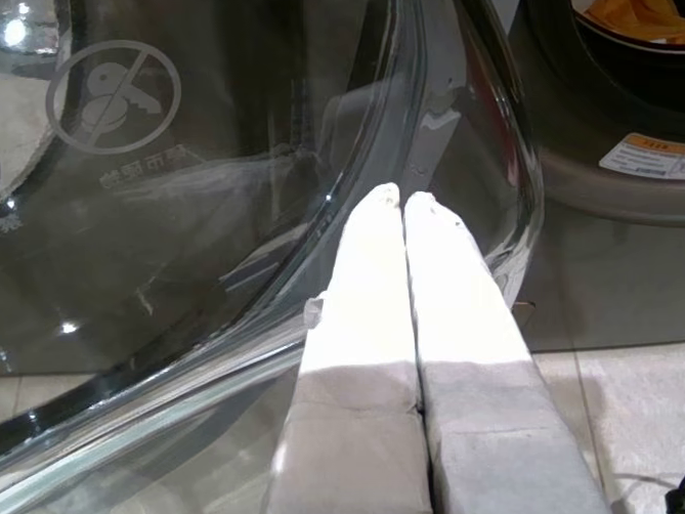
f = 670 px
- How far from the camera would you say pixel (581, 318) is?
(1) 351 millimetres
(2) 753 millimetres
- 2
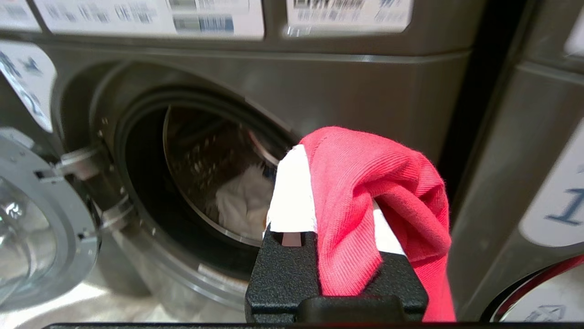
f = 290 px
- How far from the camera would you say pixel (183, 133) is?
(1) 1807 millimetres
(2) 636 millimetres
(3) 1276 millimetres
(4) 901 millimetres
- 2
